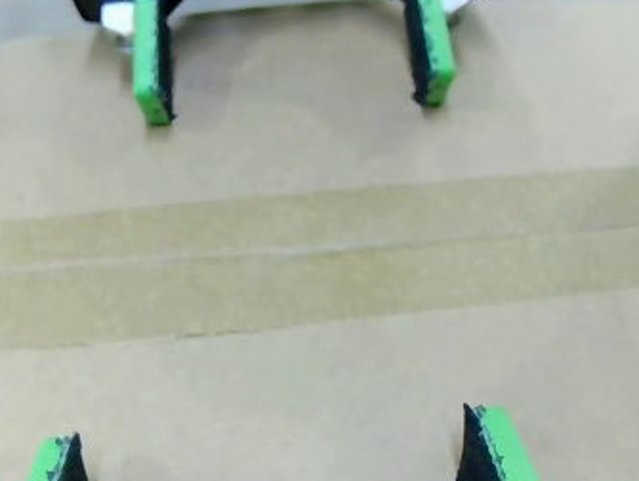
Measured in 3D, the distance from point column 33, row 2 to point column 277, row 394 is 43.7 centimetres.
In camera coordinates, point column 472, row 283 has a depth of 17.9 centimetres.
The distance between the lens and point column 33, row 2 is 47.7 centimetres.
In terms of distance to the camera, between point column 466, row 140 and point column 277, row 394 the larger belongs to point column 466, row 140.
The distance of point column 466, row 140 from point column 317, row 84 is about 5.5 centimetres.
Between point column 605, row 113 and point column 399, row 12, the one that comes first in depth is point column 605, row 113.
